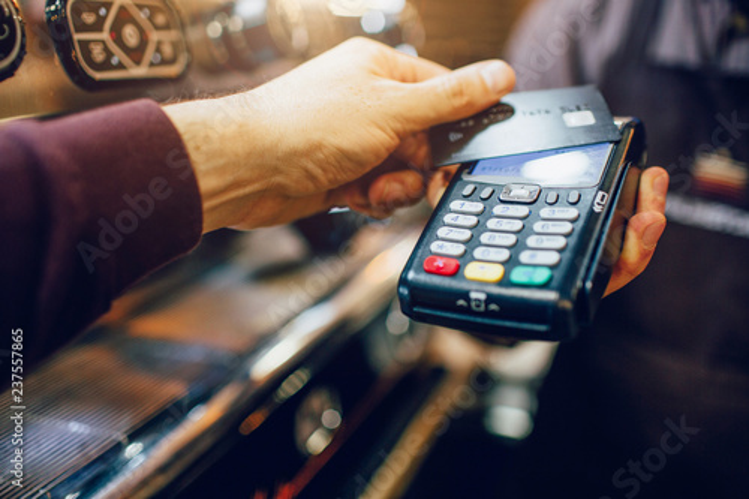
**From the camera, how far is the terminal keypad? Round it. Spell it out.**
twenty-eight centimetres

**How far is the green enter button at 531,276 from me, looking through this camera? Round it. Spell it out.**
twenty-five centimetres

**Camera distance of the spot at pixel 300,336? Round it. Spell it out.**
thirty-seven centimetres

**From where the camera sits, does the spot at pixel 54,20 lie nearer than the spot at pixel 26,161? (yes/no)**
no

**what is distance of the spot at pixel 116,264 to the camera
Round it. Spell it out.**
twenty-seven centimetres

